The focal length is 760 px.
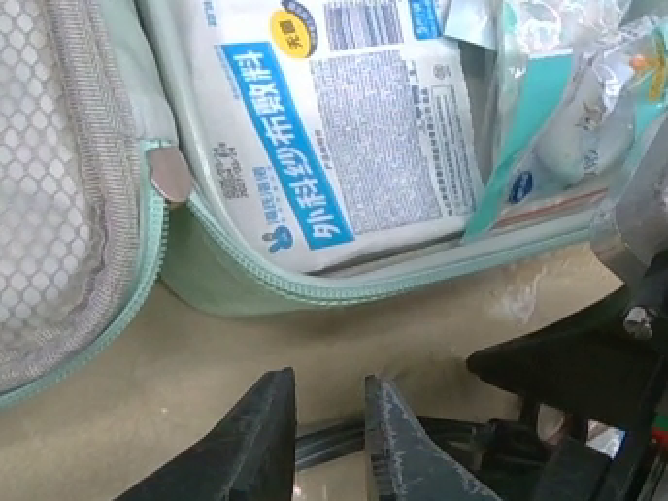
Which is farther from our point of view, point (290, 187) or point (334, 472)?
point (334, 472)

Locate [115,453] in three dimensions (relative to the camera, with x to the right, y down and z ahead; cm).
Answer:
(-6.9, 6.4, 24.1)

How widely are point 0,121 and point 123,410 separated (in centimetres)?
11.3

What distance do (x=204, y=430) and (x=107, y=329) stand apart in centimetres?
9.9

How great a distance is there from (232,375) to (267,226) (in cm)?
5.6

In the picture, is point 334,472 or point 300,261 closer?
point 300,261

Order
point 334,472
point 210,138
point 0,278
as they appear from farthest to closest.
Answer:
point 334,472 > point 210,138 > point 0,278

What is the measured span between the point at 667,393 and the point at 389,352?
4.95 inches

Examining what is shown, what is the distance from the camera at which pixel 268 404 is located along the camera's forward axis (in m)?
0.122

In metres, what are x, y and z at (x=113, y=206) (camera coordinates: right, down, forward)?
(-0.045, -0.009, 0.159)

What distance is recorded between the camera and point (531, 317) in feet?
1.015

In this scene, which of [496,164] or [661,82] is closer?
[496,164]

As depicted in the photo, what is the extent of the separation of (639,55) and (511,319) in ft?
0.367

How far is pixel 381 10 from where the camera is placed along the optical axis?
26.5 centimetres

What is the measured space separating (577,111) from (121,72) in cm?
15.9

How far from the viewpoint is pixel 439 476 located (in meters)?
0.092

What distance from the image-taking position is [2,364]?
0.164m

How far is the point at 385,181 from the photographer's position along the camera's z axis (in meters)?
0.262

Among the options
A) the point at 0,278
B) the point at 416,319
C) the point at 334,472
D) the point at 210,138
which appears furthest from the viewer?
the point at 416,319

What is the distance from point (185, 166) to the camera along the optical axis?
0.176 m

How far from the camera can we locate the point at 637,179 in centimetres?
14.0

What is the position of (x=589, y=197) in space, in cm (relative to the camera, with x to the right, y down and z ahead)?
(10.7, -2.2, 31.4)

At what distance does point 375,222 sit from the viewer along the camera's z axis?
25.6 centimetres
